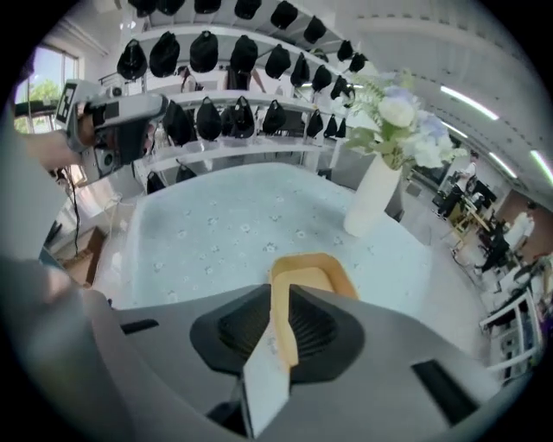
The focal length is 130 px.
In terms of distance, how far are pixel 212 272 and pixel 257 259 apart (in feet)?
0.276

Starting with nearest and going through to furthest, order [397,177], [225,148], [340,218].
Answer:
1. [397,177]
2. [340,218]
3. [225,148]

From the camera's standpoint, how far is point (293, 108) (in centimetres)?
104.9

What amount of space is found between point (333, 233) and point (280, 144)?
40.49 inches

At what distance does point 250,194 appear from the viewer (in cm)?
38.6

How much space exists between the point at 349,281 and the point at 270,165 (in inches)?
21.95

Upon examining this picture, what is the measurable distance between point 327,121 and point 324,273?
4.922 ft

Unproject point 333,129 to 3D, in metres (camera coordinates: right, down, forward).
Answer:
(0.560, -0.961, 1.135)

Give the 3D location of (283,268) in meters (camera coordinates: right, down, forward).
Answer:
(0.008, 0.083, 0.219)

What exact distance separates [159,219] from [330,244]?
43.6 centimetres

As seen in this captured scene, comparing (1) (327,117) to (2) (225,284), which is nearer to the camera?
(2) (225,284)

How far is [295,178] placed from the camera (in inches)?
19.65

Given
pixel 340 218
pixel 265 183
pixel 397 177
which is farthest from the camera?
pixel 265 183

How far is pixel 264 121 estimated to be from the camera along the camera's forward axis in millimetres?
790

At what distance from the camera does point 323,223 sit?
32.1 cm

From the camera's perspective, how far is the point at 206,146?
0.814 metres

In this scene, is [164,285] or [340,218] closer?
[164,285]

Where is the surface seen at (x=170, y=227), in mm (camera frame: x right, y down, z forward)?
(-264, 15, 264)

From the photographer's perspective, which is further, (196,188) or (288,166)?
(288,166)

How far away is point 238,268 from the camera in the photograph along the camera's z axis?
0.713 feet

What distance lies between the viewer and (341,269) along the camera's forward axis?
0.636 feet

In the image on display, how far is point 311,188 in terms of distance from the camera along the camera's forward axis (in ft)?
1.465

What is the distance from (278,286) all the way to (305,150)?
1.320 m
